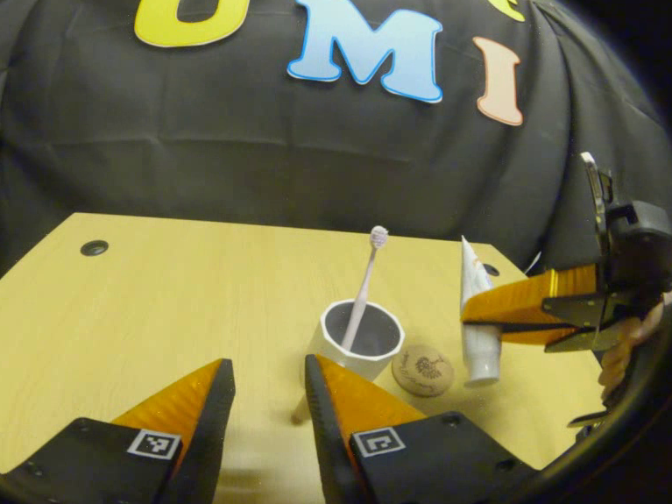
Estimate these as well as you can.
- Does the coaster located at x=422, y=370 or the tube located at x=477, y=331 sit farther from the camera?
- the coaster
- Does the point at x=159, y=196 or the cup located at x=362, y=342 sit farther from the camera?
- the point at x=159, y=196
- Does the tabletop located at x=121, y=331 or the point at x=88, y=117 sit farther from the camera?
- the point at x=88, y=117
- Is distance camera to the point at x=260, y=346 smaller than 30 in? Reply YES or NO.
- YES
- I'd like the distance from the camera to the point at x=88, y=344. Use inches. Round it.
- 9 in
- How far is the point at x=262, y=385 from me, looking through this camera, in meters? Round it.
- 0.29 m
